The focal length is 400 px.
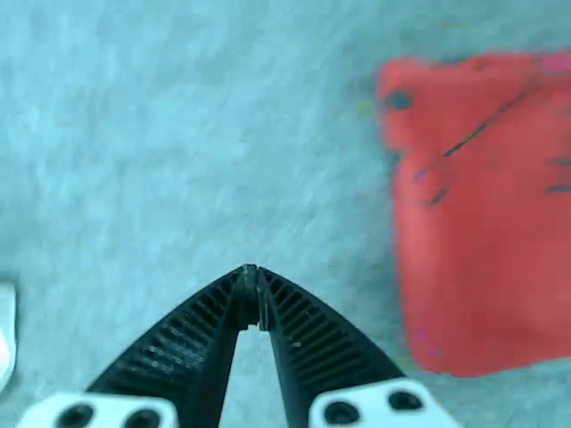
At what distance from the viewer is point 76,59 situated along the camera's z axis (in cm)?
17.3

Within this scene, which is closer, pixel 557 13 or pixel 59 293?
pixel 557 13

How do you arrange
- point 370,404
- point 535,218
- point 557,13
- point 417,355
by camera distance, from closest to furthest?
1. point 370,404
2. point 557,13
3. point 535,218
4. point 417,355

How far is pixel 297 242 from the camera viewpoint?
0.198m

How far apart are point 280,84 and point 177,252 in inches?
3.70

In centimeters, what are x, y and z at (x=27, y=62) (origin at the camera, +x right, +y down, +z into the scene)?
(-10.6, -6.3, 17.3)

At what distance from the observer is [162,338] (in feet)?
0.307

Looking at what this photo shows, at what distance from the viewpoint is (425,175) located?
184 mm

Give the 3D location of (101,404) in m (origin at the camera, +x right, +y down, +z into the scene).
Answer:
(-0.031, 0.035, 0.073)

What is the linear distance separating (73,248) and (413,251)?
166 mm

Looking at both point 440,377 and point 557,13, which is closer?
point 557,13

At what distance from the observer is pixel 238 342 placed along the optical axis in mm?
217

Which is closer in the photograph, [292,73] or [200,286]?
[292,73]

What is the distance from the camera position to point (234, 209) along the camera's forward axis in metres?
0.193

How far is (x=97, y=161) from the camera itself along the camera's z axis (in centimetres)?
18.6

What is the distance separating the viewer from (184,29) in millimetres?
170

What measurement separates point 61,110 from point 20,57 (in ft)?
0.085

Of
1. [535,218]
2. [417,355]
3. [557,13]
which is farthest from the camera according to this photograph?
[417,355]

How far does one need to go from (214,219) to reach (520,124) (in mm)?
145

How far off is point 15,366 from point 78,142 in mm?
134

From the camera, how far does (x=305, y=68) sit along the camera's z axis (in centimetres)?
17.4

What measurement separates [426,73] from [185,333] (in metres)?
0.142

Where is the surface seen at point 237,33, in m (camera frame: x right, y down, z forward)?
(-0.016, -0.074, 0.170)
